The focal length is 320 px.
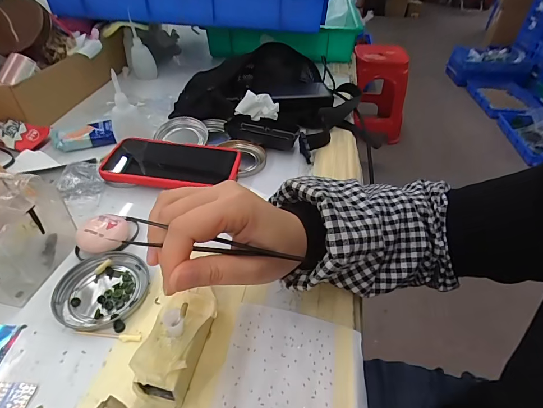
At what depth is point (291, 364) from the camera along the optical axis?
0.835 ft

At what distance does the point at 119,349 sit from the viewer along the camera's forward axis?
0.849 ft

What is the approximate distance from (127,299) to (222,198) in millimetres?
157

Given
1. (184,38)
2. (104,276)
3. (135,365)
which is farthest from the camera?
(184,38)

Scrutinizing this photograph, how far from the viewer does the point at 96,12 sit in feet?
2.03

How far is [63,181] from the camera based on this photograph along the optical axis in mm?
404

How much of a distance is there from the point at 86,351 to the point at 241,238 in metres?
0.16

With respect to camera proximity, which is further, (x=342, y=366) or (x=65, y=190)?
(x=65, y=190)

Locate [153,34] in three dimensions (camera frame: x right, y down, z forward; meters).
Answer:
(-0.303, -0.435, 0.830)

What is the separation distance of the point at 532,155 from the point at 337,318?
2117 mm

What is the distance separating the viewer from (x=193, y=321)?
245mm

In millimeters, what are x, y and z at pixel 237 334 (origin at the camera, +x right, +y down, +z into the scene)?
(-29, 109, 271)

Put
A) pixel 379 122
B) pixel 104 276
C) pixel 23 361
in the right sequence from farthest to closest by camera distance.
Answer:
pixel 379 122 > pixel 104 276 > pixel 23 361

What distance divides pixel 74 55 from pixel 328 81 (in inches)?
18.21

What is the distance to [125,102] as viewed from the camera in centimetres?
43.5

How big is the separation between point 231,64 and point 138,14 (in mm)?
193

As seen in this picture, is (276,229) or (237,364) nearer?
(276,229)

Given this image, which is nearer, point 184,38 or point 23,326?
point 23,326

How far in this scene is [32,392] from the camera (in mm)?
236

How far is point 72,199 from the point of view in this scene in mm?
377

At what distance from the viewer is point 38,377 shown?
0.24m

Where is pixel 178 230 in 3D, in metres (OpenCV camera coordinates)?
(-0.055, 0.016, 0.190)

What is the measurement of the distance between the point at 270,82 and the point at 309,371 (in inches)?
21.51
